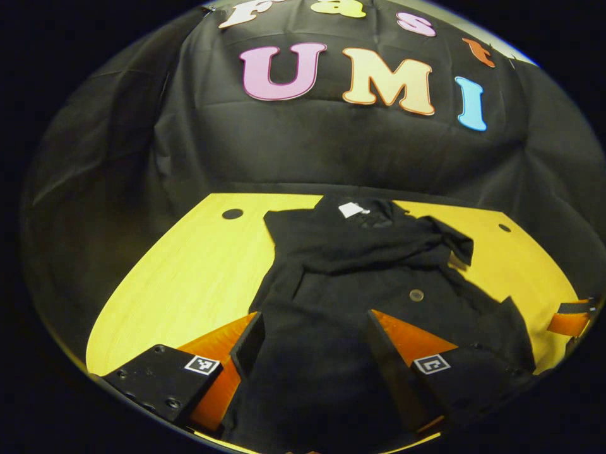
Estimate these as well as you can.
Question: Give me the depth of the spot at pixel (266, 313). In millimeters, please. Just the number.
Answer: 196

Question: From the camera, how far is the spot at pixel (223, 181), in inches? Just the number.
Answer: 28

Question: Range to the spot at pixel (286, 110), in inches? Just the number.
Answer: 22

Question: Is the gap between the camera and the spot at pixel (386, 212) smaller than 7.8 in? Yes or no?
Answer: No.

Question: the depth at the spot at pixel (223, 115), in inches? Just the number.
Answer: 23

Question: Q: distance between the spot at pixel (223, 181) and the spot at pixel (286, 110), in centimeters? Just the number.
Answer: 38

